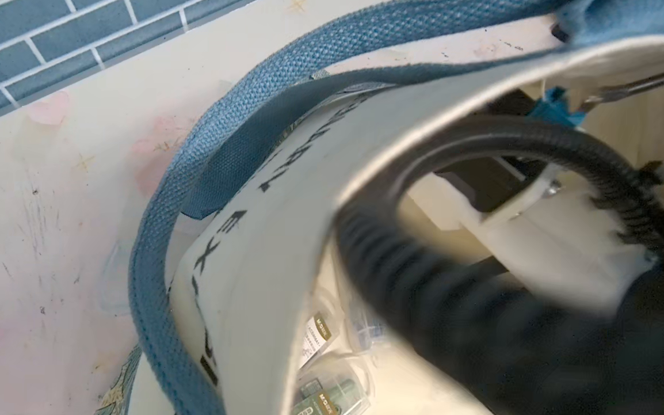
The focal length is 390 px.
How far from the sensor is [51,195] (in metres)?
0.379

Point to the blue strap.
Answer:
(149,272)

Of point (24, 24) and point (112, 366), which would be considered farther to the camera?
point (24, 24)

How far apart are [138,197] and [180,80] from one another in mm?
155

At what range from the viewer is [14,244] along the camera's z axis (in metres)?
0.349

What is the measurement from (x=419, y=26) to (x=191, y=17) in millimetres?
467

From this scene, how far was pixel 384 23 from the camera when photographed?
0.514 ft

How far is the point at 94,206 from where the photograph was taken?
37.8 cm

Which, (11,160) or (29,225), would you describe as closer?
(29,225)

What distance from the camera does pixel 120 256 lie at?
356 mm

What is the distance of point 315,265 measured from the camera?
0.082 m

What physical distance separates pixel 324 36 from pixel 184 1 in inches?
17.10

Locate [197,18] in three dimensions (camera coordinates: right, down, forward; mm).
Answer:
(-186, -239, 526)

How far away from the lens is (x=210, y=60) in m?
0.481

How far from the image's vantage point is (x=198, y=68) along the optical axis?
1.552 ft

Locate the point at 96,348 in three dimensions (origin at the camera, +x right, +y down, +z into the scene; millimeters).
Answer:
(-217, 122, 313)

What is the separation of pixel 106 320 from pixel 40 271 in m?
0.092
